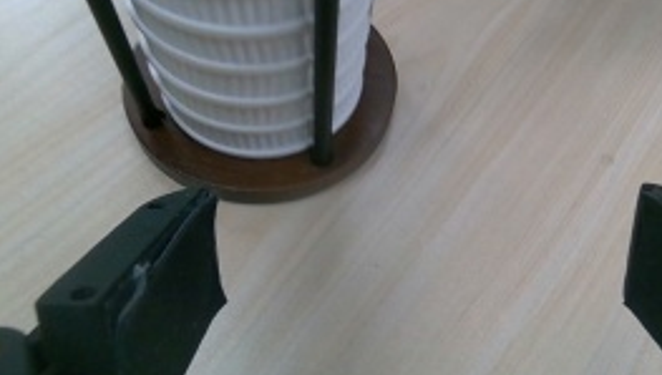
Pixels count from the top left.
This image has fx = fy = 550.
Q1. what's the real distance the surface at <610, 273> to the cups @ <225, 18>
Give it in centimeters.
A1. Measured point to point, the surface at <610, 273> and the cups @ <225, 18> are 16.2 centimeters apart.

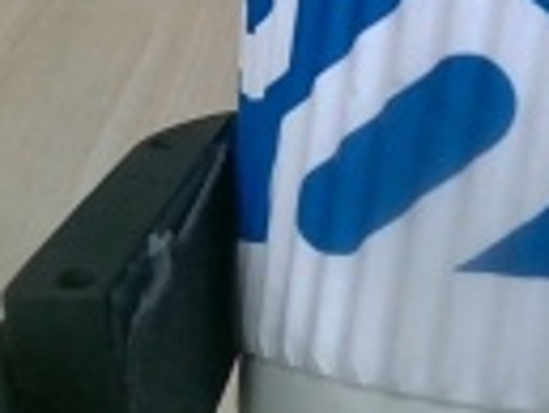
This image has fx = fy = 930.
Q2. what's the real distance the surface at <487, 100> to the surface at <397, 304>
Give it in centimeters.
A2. Measured point to point, the surface at <487, 100> and the surface at <397, 304> are 1.6 centimeters apart.

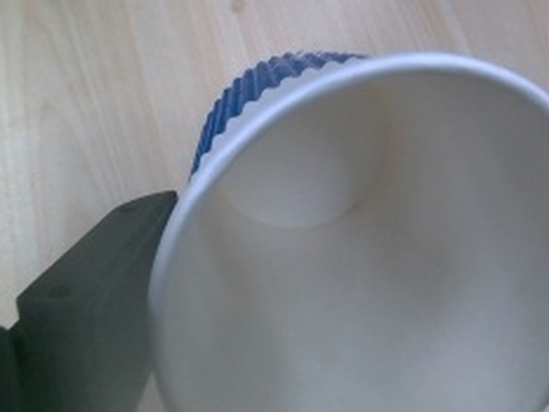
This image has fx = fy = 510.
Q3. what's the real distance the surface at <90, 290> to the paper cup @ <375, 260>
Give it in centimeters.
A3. Measured point to point, the surface at <90, 290> and the paper cup @ <375, 260> are 9.3 centimeters apart.

